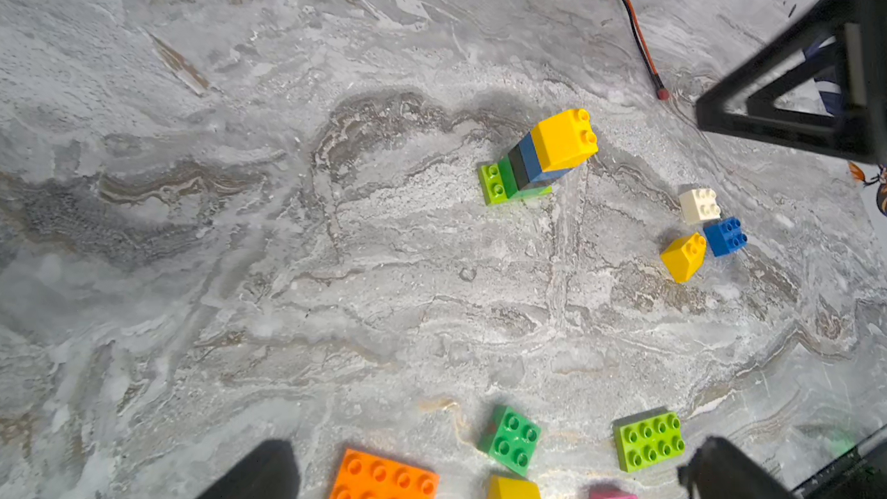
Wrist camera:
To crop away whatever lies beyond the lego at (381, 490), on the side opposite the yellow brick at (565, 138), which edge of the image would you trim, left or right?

left

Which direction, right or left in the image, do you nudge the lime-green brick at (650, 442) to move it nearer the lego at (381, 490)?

left

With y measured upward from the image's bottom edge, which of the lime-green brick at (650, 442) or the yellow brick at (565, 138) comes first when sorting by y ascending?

the lime-green brick

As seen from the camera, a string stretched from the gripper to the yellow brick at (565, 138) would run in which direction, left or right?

right

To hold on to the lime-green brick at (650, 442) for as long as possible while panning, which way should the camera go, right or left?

right

